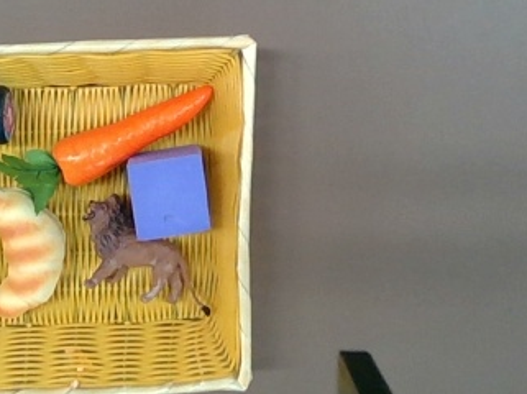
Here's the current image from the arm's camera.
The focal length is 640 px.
the purple block @ (168, 179) width (cm) ... 6
the purple block @ (168, 179) distance to camera (cm) ... 50
